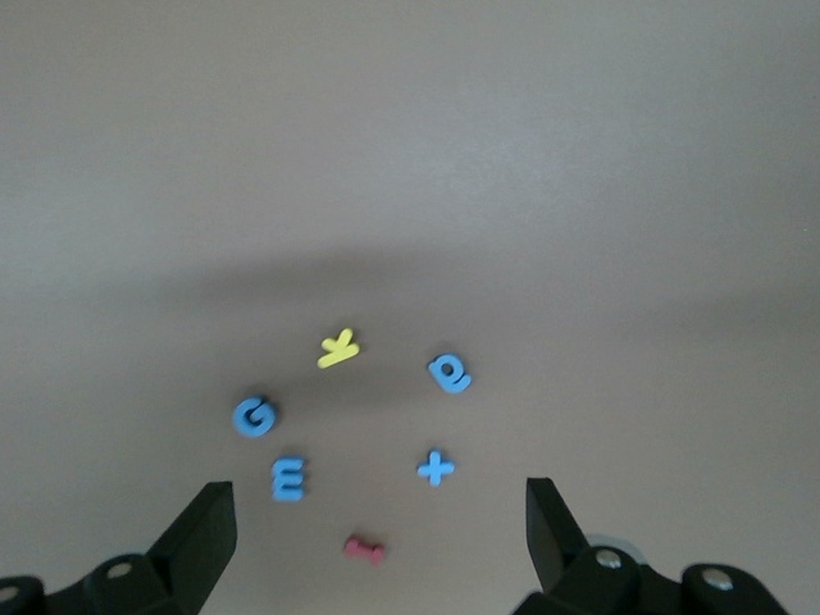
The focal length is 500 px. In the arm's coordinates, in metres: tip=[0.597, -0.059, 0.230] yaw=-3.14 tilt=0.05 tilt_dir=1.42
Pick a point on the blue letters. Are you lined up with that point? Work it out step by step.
Blue letters: at (291, 479)
Going straight down, the gripper lands at: (398, 336)
Error right in the picture ≈ -0.091 m
Error up in the picture ≈ -0.120 m
Picture right, in the arm's axes = (cos(yaw), sin(yaw)) = (cos(-3.14), sin(-3.14)) = (-1.000, -0.002)
Picture up, in the arm's axes = (-sin(yaw), cos(yaw)) = (0.002, -1.000)
Move = error right × picture right + error up × picture up = -0.091 × (-1.000, -0.002) + (-0.120) × (0.002, -1.000) = (0.091, 0.120) m
Goal = tip + move = (0.597, -0.059) + (0.091, 0.120) = (0.688, 0.061) m
Distance to move = √(0.091² + 0.120²) = 0.151 m
Lined up (within 0.02 m)? 0.151 ≥ 0.02, so no
